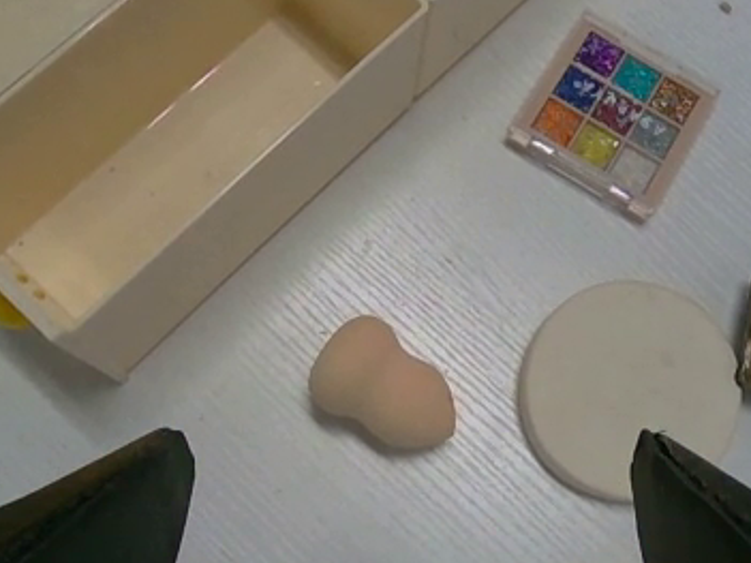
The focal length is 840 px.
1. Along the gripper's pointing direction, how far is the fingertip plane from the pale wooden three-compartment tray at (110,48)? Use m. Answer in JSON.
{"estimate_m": 0.182}
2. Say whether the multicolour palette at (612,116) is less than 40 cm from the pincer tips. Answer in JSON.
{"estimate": true}
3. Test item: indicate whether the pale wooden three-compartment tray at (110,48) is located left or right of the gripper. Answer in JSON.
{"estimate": "left"}
